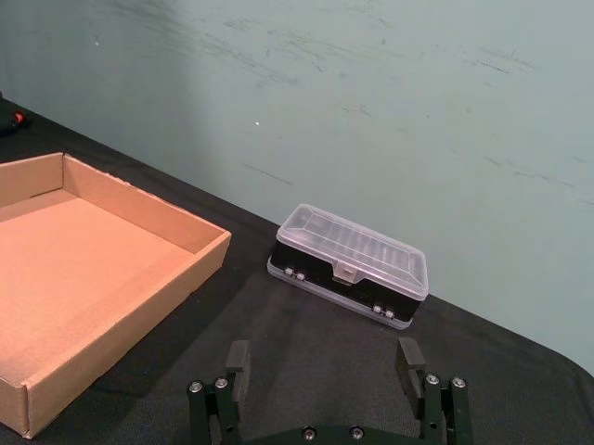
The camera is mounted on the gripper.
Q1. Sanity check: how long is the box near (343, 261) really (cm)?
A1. Maybe 15.0 centimeters.

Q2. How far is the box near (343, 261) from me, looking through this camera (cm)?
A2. Its depth is about 34.7 centimeters.

